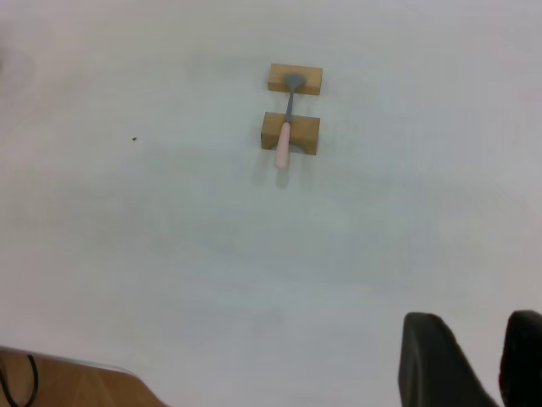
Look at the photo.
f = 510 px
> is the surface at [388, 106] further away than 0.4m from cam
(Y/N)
Y
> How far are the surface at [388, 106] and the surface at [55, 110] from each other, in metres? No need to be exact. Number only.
0.38
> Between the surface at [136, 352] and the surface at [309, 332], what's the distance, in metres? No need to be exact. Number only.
0.16
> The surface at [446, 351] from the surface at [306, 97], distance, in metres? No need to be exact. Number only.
0.53
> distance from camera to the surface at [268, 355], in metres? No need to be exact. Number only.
0.46
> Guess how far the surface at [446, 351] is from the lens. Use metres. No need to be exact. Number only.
0.10
